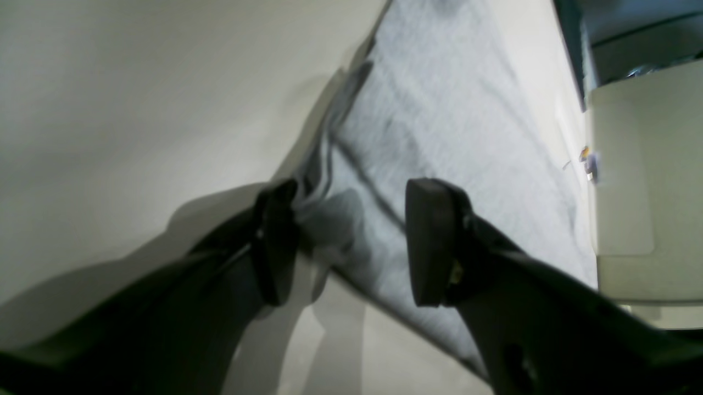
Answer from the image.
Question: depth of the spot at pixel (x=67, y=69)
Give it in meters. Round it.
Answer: 0.08

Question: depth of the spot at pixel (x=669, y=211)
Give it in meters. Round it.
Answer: 0.66

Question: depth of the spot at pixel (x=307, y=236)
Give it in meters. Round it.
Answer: 0.13

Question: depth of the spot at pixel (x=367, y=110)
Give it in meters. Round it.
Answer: 0.16

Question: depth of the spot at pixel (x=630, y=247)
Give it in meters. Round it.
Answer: 0.67

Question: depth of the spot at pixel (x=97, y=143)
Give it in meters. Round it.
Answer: 0.08

